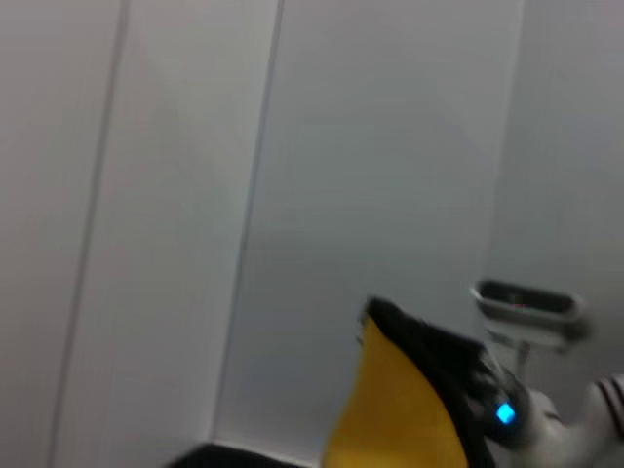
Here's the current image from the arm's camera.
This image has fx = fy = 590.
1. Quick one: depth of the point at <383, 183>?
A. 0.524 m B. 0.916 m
B.
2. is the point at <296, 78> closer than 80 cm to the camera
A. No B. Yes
A.
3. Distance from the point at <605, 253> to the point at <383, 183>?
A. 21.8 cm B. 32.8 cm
B.
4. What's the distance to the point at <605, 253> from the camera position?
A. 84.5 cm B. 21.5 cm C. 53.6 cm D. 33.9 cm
A.
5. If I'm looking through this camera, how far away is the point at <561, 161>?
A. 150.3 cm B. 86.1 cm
B.
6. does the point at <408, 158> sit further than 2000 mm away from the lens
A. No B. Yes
A.
